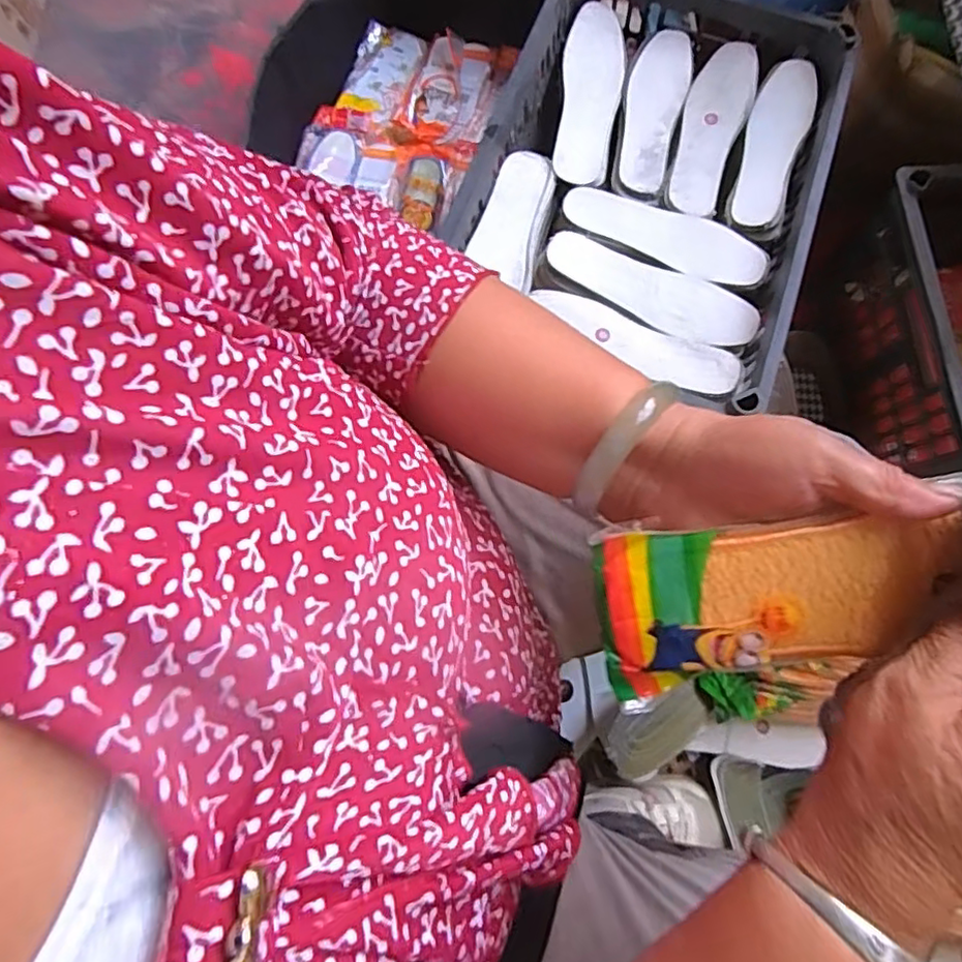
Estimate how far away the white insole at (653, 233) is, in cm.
68.8
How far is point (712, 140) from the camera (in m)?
0.718
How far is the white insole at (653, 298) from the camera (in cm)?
66.1
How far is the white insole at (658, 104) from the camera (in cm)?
72.9
